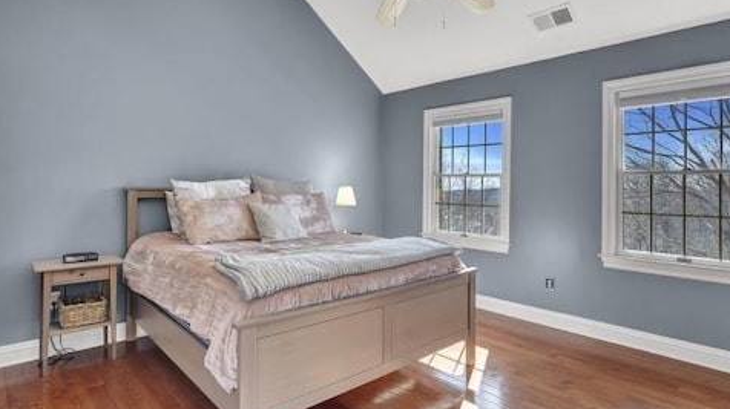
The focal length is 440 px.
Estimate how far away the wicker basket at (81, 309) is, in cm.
306.4
